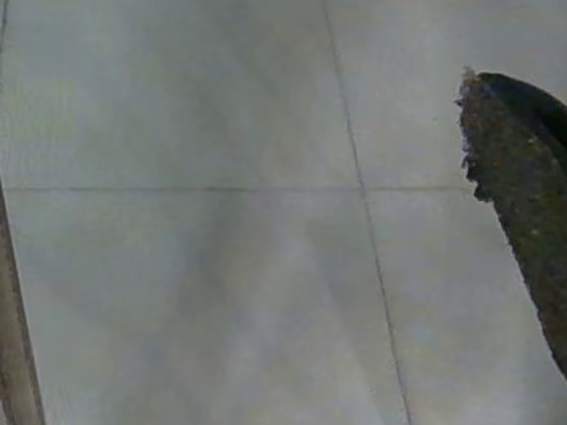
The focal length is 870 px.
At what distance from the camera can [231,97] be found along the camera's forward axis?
1412mm

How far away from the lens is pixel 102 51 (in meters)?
1.414

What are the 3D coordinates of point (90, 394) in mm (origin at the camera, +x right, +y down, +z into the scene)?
(-262, 248, 1168)

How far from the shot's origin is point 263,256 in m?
1.299

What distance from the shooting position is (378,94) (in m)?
1.463

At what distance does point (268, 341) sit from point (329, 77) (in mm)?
465

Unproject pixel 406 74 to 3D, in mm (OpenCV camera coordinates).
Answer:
(193, -228, 1493)

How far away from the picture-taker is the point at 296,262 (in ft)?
4.279

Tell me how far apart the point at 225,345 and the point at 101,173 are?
32.2cm

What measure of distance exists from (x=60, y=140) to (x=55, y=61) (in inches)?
6.13

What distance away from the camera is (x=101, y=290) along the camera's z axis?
1.234 m

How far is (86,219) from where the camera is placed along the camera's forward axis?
4.186 ft

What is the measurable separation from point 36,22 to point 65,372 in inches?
24.02

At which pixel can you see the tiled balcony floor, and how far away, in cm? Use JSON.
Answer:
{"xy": [236, 220], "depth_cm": 131.8}

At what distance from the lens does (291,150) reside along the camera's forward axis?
1.387 meters
